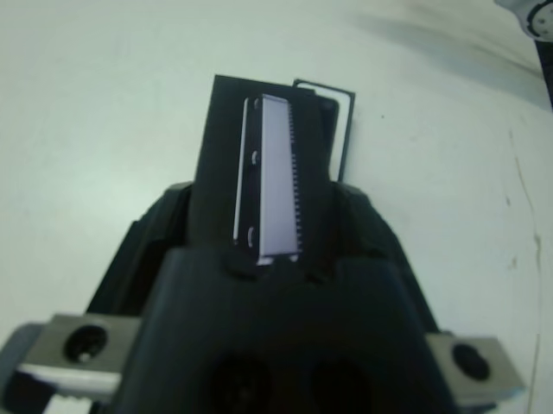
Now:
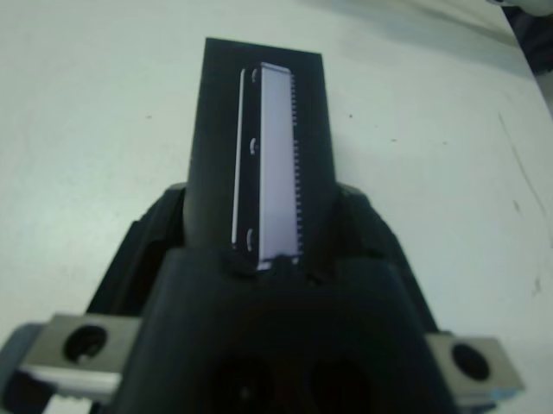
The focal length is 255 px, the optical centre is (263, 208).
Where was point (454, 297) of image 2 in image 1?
[436, 249]
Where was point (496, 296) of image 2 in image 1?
[472, 256]
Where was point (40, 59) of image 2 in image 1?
[173, 45]
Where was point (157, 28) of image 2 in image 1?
[253, 33]
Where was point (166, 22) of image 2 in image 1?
[259, 30]
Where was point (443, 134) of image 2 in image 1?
[456, 137]
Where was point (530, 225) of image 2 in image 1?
[515, 215]
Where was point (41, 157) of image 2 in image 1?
[171, 108]
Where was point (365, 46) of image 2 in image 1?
[405, 63]
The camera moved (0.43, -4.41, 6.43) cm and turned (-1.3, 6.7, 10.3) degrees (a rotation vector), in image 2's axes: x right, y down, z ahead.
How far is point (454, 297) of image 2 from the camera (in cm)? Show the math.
Match in image 1: (436, 249)
Lens distortion: small
Corrected for the turn = (436, 249) rotated by (1.3, -6.7, -10.3) degrees = (399, 214)
Parallax in y = 214 − 297 = -83 px
Pixels from centre = 214 − 208 = 6 px
Depth = (focal length × move down − pixels from centre × move ahead) / parallax = (255 × (-4.41) − 6 × 6.43) / (-83) = (-1124.55 − 38.58) / (-83) = -1163.13 / (-83) = 14.0 cm
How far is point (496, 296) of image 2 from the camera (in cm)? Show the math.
Match in image 1: (472, 256)
Lens distortion: small
Corrected for the turn = (472, 256) rotated by (1.3, -6.7, -10.3) degrees = (430, 214)
Parallax in y = 214 − 296 = -82 px
Pixels from centre = 214 − 208 = 6 px
Depth = (focal length × move down − pixels from centre × move ahead) / parallax = (255 × (-4.41) − 6 × 6.43) / (-82) = (-1124.55 − 38.58) / (-82) = -1163.13 / (-82) = 14.2 cm
